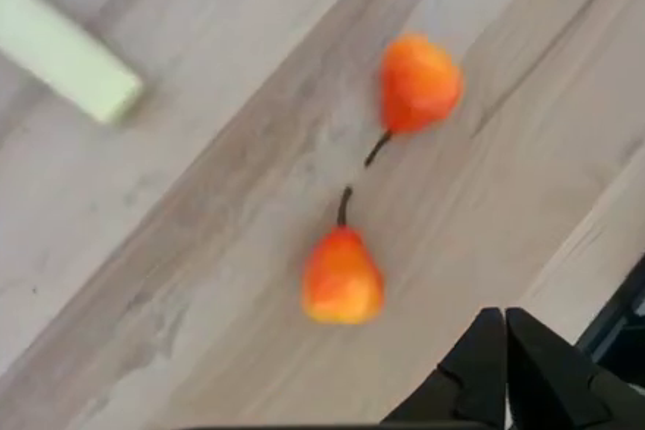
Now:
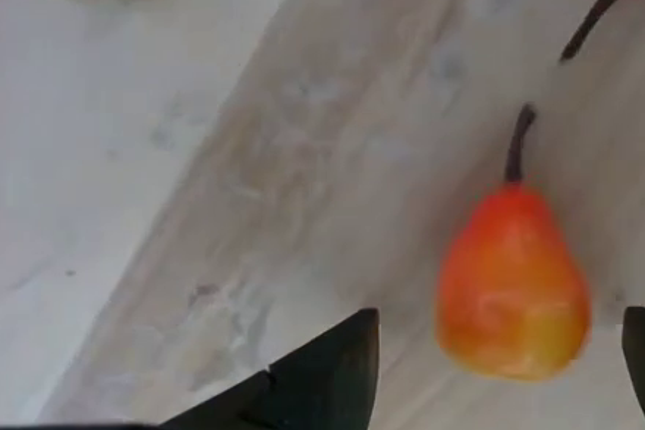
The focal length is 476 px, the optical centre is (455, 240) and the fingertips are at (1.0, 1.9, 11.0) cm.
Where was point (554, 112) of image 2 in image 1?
[362, 192]
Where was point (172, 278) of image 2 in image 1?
[116, 291]
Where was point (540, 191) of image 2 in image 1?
[355, 231]
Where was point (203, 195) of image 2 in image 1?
[153, 233]
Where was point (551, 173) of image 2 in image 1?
[361, 223]
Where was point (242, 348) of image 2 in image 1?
[162, 340]
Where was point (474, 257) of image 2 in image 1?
[325, 257]
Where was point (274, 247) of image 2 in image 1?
[195, 267]
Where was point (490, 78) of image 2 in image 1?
[328, 173]
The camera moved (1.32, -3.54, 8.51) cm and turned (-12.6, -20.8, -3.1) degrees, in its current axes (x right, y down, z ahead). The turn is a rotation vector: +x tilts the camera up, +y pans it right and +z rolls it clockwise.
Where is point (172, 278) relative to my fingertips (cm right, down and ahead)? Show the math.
Same point in image 1: (116, 291)
Lens distortion: small
Without the rotation = (116, 291) rotated by (12.6, 20.8, 3.1) degrees = (331, 174)
Disparity in x = 331 - 172 = 159 px
Pixels from centre = 331 - 455 = -124 px
Depth = (focal length * move right - pixels from centre * move ahead) / disparity = (476 * 1.32 - (-124) * 8.51) / 159 = (628.32 - (-1055.24)) / 159 = 1683.56 / 159 = 10.6 cm
Right of the camera = (x - centre x) * depth / focal length = (172 - 455) * 10.6 / 476 = -6.3 cm
Down from the camera = (y - centre y) * depth / focal length = (278 - 240) * 10.6 / 476 = 0.8 cm
From the fingertips = (right, down, depth) - fingertips = (-6.3, 0.8, 10.6) - (1.0, 1.9, 11.0) = (-7.3, -1.1, -0.4) cm
Between the fingers? no
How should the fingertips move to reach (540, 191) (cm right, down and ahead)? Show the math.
Same point in image 1: (355, 231)
Lens distortion: small
Without the rotation = (355, 231) rotated by (12.6, 20.8, 3.1) degrees = (534, 123)
Disparity in y = 123 - 191 = -68 px
Pixels from centre = 123 - 240 = -117 px
Depth = (focal length * move down - pixels from centre * move ahead) / disparity = (476 * (-3.54) - (-117) * 8.51) / (-68) = (-1685.04 - (-995.67)) / (-68) = -689.37 / (-68) = 10.1 cm
Right of the camera = (x - centre x) * depth / focal length = (540 - 455) * 10.1 / 476 = 1.8 cm
Down from the camera = (y - centre y) * depth / focal length = (191 - 240) * 10.1 / 476 = -1.0 cm
From the fingertips = (right, down, depth) - fingertips = (1.8, -1.0, 10.1) - (1.0, 1.9, 11.0) = (0.8, -2.9, -0.9) cm
Between the fingers? no
